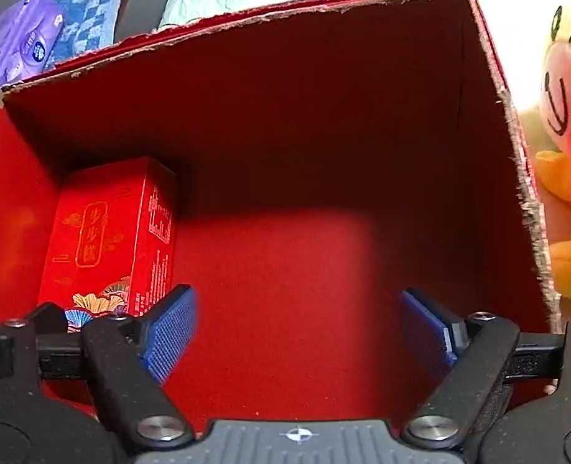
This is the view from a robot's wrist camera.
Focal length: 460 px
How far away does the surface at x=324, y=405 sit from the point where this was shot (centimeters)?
Roughly 25.6 cm from the viewpoint.

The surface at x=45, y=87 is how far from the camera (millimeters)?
About 251 mm from the camera.

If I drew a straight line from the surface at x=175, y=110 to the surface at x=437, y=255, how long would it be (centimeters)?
About 18.3 cm, straight-line.

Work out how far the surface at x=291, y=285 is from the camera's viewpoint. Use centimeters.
Close to 28.9 cm.

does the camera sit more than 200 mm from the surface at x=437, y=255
yep

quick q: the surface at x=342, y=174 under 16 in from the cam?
yep

